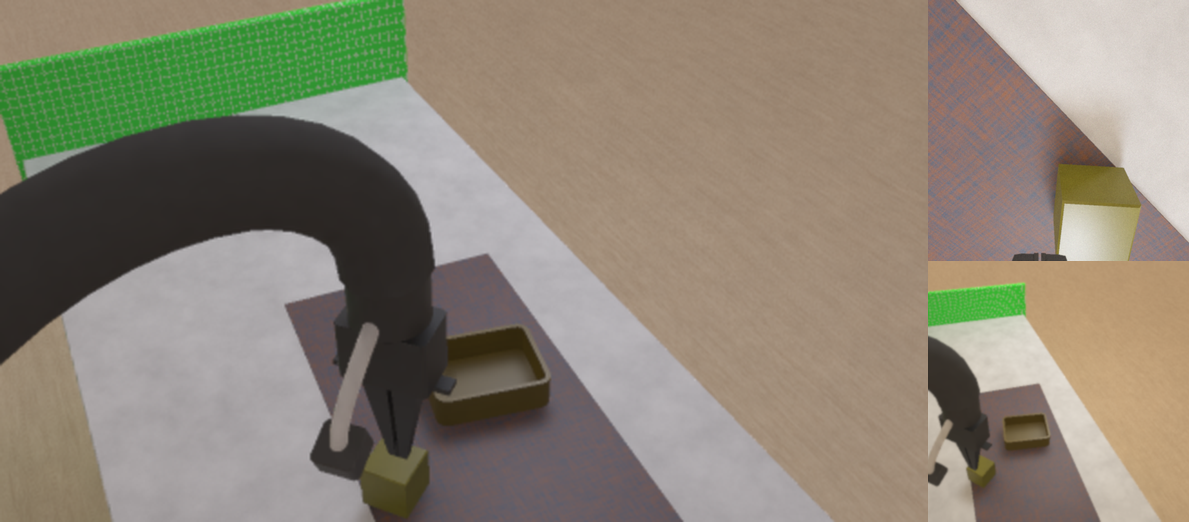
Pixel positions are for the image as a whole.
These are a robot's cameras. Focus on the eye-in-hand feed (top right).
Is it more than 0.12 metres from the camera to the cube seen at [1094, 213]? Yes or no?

yes

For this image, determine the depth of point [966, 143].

about 0.25 metres

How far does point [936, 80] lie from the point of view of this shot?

about 0.23 metres

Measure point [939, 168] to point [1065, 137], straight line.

about 0.11 metres

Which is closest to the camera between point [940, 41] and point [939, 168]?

point [940, 41]

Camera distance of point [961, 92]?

about 0.24 metres

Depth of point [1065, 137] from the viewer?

about 0.26 metres

